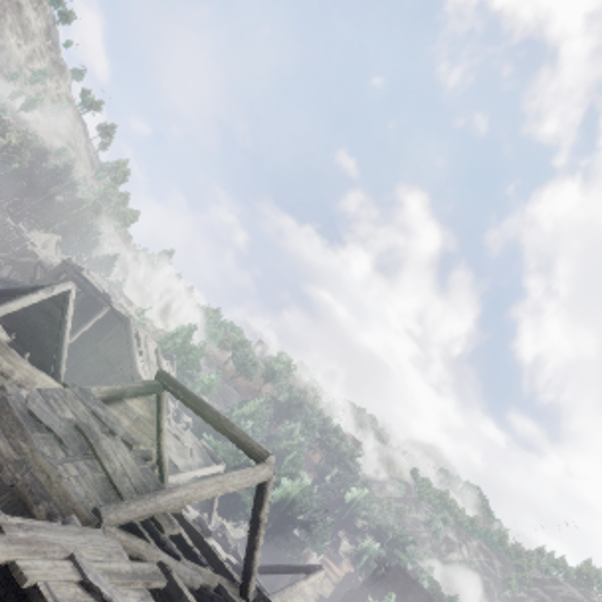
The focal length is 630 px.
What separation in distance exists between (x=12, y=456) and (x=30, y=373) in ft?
39.9

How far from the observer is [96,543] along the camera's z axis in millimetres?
12691

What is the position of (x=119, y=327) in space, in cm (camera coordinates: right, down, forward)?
(-1291, 152, 4846)

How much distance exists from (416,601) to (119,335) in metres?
31.2

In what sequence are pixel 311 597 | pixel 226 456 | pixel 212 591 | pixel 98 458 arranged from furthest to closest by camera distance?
1. pixel 226 456
2. pixel 311 597
3. pixel 212 591
4. pixel 98 458

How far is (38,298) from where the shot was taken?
94.0ft

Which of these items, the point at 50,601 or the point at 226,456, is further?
the point at 226,456

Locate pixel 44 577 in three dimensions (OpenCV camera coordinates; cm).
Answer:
(-373, 399, 1056)

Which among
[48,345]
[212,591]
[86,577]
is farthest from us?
[48,345]

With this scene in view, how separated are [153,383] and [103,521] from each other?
6.86 m

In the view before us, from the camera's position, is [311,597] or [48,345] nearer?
[48,345]

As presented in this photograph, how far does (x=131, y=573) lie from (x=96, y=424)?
5.07m

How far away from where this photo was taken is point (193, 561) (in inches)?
758

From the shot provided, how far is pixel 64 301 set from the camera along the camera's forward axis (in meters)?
29.9

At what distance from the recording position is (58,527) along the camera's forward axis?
12.3m

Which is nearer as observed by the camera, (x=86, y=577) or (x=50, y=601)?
(x=50, y=601)

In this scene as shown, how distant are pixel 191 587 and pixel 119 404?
5322 millimetres

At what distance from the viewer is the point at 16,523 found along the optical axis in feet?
37.5

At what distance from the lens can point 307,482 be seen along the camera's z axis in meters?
53.1

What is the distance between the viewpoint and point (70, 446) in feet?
50.5

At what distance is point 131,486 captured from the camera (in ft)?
49.6

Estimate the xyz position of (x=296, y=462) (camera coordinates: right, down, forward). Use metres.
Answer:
(-0.09, 17.73, 75.94)

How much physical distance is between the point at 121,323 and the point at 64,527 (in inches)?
1468
